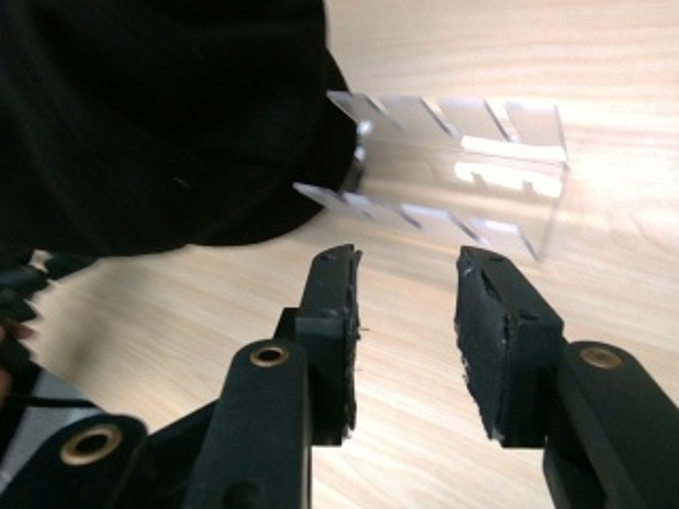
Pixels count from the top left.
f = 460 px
Query: Locate the rack with one point.
Result: (469,177)
Query: For this image, determine the depth of the point at (266,177). (Unit: metres) Just the number.
Result: 0.240
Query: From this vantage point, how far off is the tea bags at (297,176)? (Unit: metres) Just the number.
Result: No tea bags in this image
